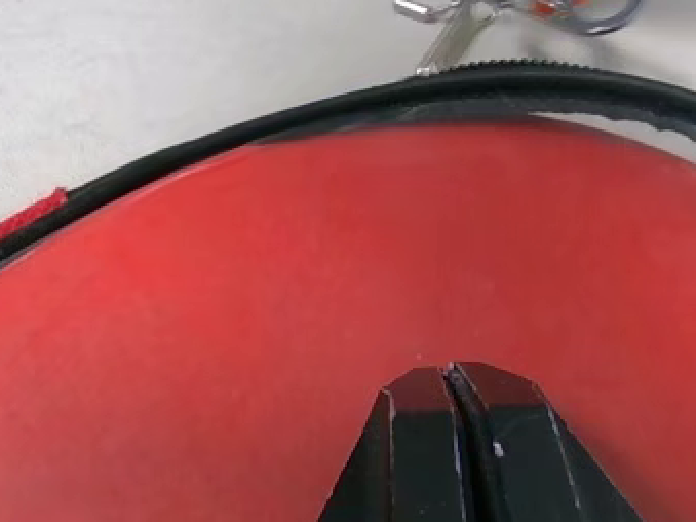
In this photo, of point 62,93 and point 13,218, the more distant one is point 62,93.
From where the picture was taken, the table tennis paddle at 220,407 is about 101mm away.
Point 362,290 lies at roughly 108mm from the camera.
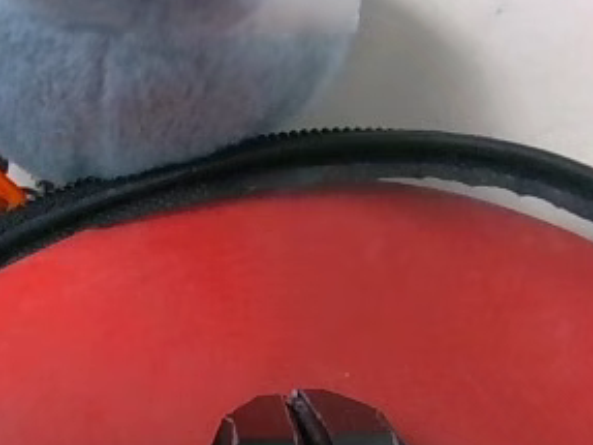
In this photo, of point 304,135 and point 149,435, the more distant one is point 304,135.
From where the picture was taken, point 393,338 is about 110mm away.
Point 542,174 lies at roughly 131mm from the camera.
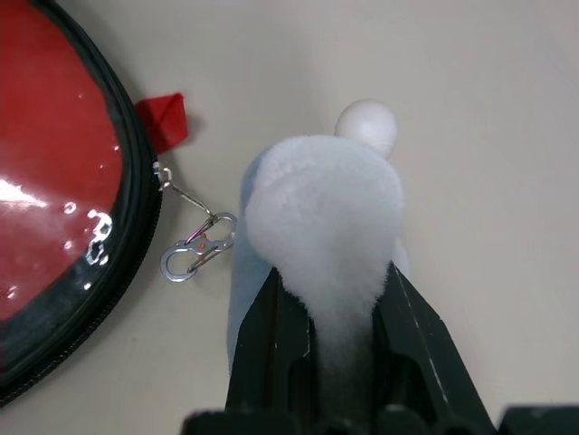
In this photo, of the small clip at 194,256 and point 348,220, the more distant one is the small clip at 194,256.
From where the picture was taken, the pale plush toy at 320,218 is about 70mm away.
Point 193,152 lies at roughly 167mm from the camera.
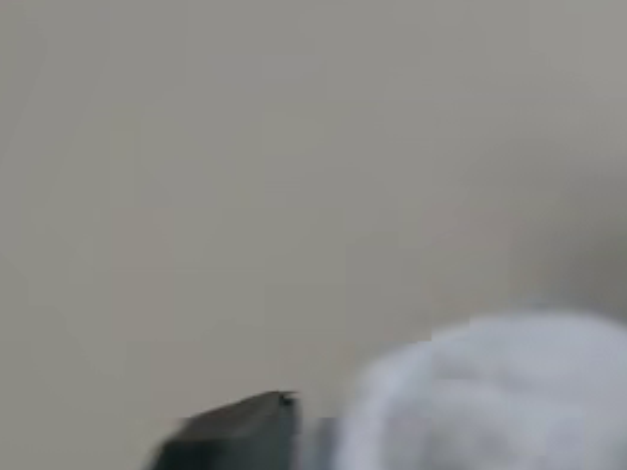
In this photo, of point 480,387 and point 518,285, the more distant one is point 518,285.
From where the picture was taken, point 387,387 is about 122mm away.
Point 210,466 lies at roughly 79mm from the camera.
